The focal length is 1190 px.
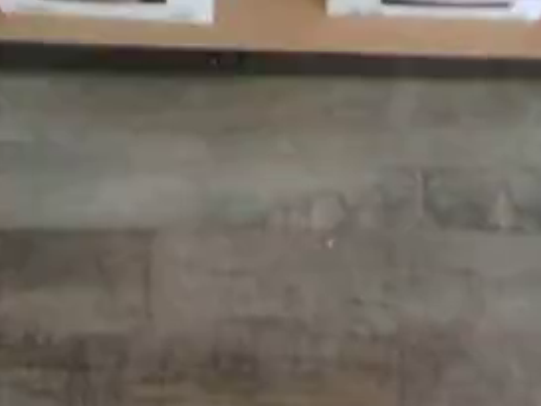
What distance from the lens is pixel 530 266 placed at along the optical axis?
0.731 meters

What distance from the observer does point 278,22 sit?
26.52 inches

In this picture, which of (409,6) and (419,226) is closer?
(409,6)

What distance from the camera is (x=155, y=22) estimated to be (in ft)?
2.189

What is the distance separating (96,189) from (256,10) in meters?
0.151

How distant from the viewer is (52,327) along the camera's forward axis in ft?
2.345

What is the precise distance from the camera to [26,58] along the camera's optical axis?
73.6cm

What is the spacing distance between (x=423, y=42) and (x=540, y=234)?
146 millimetres

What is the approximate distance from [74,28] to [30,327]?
18.3 cm

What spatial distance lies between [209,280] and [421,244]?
131 millimetres

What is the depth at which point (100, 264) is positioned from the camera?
2.367ft

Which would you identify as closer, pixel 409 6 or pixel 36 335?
pixel 409 6

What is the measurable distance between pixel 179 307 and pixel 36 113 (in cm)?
14.9

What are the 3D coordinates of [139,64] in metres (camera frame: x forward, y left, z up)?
(0.739, 0.082, 0.087)

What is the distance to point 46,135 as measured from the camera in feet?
2.398

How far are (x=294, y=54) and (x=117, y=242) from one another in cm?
16.0

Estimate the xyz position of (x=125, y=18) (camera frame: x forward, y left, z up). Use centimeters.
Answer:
(66.5, 8.1, 10.4)

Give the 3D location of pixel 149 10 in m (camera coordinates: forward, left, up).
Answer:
(0.649, 0.066, 0.105)

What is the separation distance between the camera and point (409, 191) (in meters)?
0.735

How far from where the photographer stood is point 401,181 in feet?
2.413
